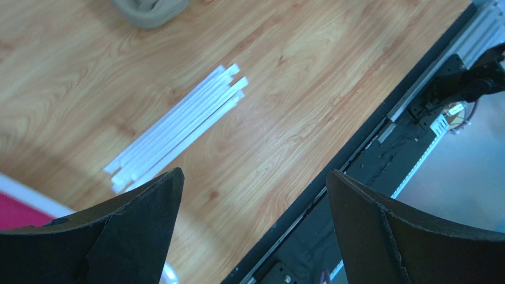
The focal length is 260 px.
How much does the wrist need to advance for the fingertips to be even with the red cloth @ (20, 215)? 3.1 cm.
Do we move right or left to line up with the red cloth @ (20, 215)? Left.
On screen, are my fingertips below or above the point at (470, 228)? Above.
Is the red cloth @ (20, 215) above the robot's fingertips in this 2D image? No.
